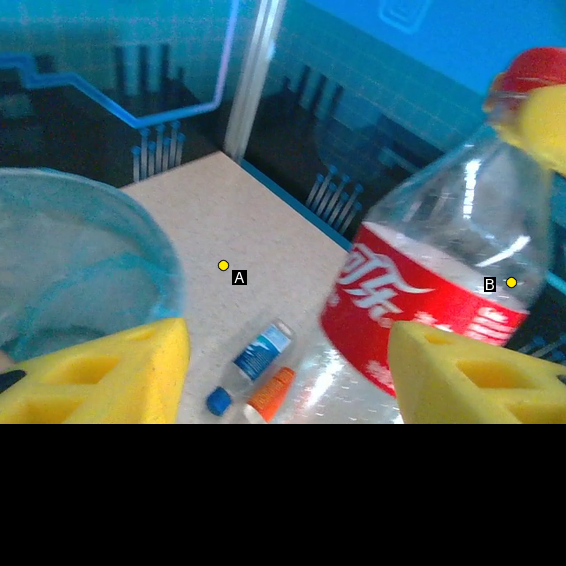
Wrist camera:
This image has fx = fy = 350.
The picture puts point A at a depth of 66 cm.
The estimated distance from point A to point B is 59 cm.
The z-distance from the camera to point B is 11 cm.
